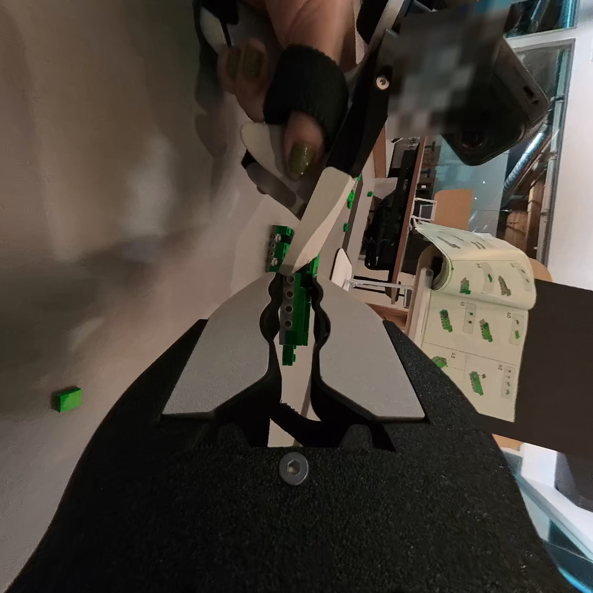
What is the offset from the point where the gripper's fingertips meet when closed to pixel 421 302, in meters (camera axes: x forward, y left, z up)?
(0.306, -0.225, -0.020)

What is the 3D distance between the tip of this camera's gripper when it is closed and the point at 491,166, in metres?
5.140

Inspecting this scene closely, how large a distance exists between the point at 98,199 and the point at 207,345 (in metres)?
0.087

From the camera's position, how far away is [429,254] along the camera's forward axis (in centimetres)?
47.0

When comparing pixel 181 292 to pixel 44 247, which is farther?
pixel 181 292

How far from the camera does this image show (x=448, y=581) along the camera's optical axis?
37mm

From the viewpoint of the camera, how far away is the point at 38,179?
0.092 m

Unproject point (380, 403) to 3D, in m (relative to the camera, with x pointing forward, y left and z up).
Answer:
(0.065, -0.022, -0.028)

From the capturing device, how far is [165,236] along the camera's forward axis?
0.143m

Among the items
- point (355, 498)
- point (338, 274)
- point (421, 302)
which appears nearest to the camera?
point (355, 498)

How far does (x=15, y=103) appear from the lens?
3.29 inches

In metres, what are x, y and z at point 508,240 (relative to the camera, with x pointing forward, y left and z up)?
(3.898, -3.327, 0.883)

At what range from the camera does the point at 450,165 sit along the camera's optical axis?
13.227ft

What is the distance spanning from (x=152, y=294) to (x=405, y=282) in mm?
3865

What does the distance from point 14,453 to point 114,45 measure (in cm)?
17.3

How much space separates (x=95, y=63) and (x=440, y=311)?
0.503 m

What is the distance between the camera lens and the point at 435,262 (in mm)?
470

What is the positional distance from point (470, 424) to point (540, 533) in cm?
422.2

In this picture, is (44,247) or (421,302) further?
(421,302)

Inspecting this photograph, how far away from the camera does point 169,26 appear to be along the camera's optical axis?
4.86 inches

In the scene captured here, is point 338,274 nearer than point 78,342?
No

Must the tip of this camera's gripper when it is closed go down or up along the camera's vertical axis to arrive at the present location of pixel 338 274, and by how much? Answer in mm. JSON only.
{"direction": "up", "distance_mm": 35}

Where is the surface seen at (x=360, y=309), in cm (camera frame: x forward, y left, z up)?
(10.0, -2.6, -0.5)

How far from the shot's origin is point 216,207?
175mm

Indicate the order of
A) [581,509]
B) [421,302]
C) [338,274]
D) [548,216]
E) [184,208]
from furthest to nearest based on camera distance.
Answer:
1. [548,216]
2. [581,509]
3. [338,274]
4. [421,302]
5. [184,208]

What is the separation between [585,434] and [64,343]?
690 mm

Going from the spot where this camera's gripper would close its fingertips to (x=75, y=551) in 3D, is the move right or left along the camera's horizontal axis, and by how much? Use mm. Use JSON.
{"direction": "left", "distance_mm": 35}
